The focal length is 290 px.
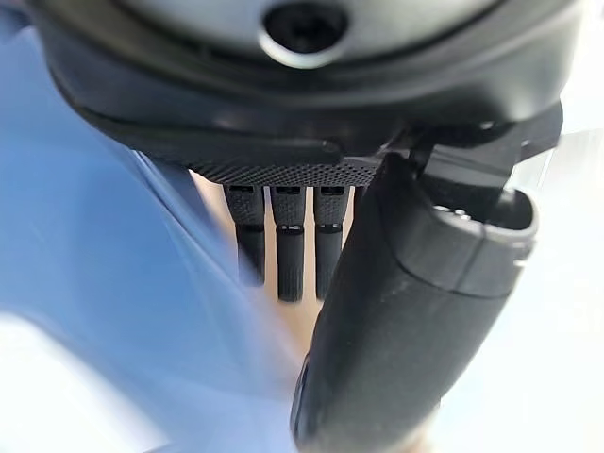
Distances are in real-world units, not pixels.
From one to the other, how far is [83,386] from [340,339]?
0.546ft

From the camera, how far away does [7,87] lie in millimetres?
150

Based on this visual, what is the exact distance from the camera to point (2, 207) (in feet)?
0.458

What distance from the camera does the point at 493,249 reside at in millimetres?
53

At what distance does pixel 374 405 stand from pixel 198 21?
92 millimetres

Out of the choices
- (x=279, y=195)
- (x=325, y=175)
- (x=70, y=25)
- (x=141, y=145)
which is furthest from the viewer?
(x=279, y=195)

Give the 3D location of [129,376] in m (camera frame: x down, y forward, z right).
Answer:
(0.078, 0.162, -0.105)

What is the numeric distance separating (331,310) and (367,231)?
0.085ft

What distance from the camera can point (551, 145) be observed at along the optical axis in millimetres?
67

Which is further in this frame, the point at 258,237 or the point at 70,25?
the point at 258,237

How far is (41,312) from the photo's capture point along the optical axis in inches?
5.77

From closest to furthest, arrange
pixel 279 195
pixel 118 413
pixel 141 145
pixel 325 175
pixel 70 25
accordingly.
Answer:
pixel 70 25, pixel 141 145, pixel 325 175, pixel 279 195, pixel 118 413

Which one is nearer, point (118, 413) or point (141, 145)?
point (141, 145)

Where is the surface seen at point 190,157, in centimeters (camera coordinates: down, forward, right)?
(-1.8, 6.5, -2.8)

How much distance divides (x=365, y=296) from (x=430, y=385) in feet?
0.100

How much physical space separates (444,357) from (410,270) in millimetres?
26

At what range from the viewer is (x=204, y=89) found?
47 mm

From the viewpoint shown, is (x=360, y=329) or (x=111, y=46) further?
(x=360, y=329)

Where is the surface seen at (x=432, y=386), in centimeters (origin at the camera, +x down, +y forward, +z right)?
(3.8, 7.3, 3.0)

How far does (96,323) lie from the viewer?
0.155 meters

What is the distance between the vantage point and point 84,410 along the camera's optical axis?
0.511 feet

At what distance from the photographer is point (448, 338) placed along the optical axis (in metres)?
0.064
